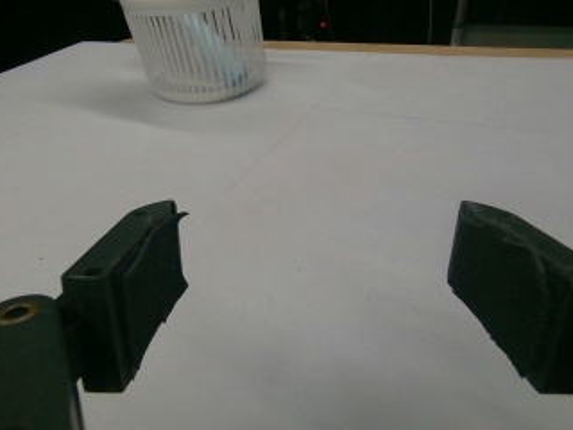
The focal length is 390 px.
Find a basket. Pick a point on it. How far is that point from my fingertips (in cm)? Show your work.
Where the fingertips would meet: pixel (314, 237), depth: about 11.2 cm
Basket: pixel (197, 49), depth: about 33.1 cm
Ahead = object depth - fingertip depth = 33.1 - 11.2 = 21.9 cm
Right of the fingertips: about -8.2 cm
Down from the fingertips: about -14.7 cm
Total distance = sqrt(ahead^2 + right^2 + down^2) = sqrt(21.9^2 + (-8.2)^2 + (-14.7)^2) = 27.6 cm
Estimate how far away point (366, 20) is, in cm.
157.5
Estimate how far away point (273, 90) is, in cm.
37.7
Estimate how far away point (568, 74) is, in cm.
32.0
